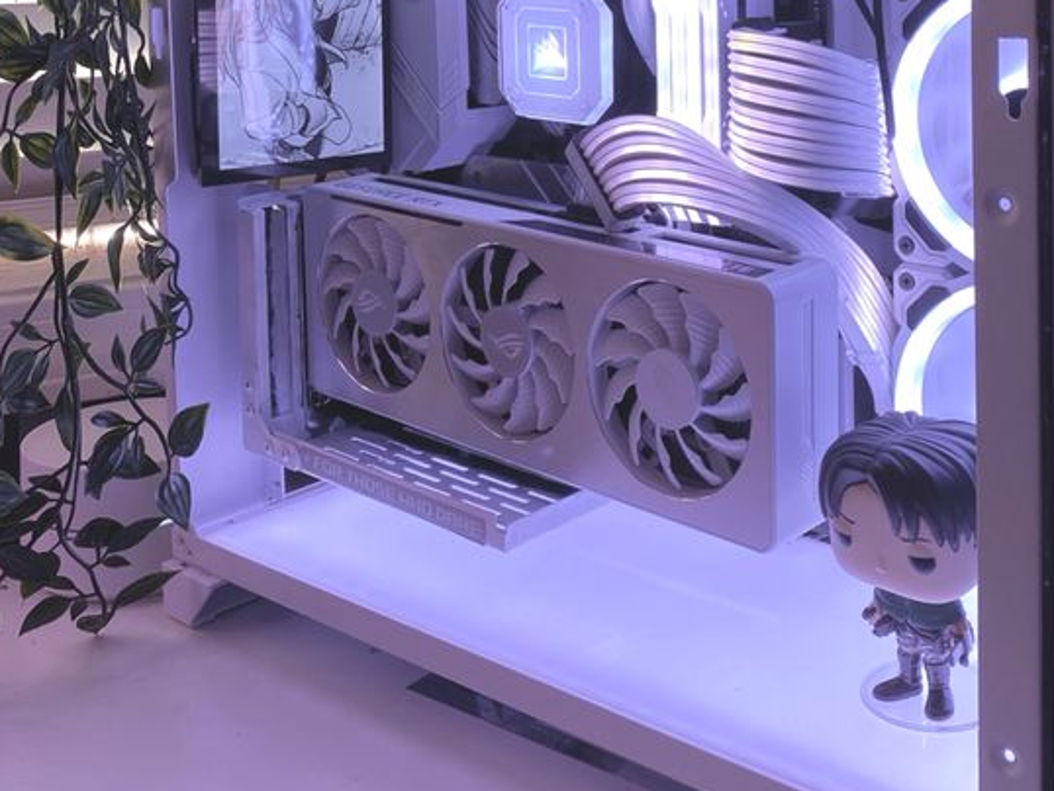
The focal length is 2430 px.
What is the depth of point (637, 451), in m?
0.966
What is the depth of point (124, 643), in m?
1.054
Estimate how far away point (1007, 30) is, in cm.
76.1
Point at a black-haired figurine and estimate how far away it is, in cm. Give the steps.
Pixel: (908, 541)
Edges: (892, 412), (935, 717)
Span in the image = √((935 - 892)² + (717 - 412)²) = 308 px
Real span ≈ 10.9 cm
Depth = focal length × real span / span in the image = 2430 × 10.9 / 308 = 86.0 cm
